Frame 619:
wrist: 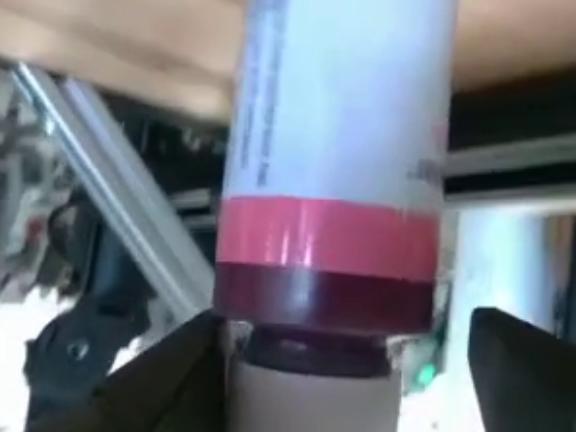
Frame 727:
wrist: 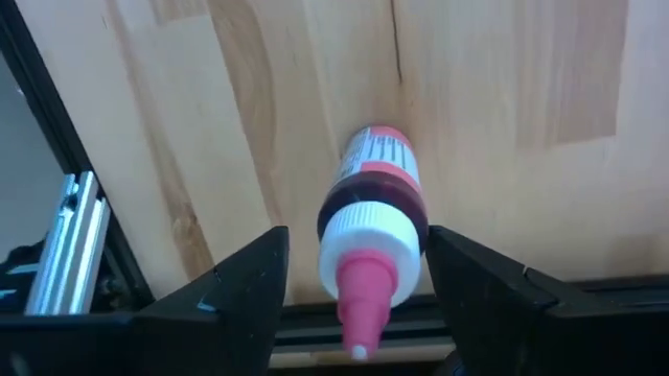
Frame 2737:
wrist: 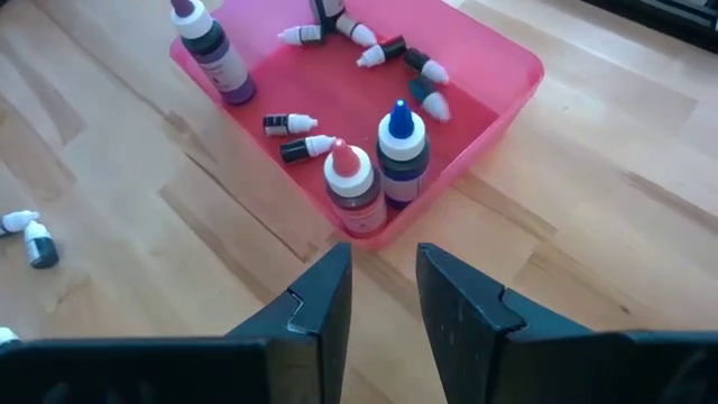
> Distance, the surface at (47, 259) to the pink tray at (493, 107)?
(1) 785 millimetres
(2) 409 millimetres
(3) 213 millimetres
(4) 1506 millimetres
2
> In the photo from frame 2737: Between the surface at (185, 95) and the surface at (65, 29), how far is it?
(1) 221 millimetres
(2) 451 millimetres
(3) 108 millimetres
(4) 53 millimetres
1
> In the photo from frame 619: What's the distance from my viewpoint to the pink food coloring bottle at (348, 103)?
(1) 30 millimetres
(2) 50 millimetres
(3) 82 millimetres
3
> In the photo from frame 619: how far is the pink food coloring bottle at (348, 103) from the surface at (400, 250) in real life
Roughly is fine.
20 millimetres
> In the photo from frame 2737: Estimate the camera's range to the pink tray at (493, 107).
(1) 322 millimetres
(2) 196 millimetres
1
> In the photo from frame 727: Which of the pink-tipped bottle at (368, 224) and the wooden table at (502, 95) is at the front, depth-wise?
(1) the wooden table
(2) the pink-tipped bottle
2
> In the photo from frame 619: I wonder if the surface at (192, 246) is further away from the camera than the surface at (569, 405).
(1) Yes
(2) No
1
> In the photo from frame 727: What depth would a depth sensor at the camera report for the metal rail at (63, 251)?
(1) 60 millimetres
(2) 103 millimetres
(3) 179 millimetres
3
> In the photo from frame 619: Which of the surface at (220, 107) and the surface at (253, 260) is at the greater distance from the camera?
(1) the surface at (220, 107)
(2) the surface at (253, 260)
1
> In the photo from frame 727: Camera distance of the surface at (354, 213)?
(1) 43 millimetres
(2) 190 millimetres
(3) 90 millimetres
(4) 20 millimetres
3
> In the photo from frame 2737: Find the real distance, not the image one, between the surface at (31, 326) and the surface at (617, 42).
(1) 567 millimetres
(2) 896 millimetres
1
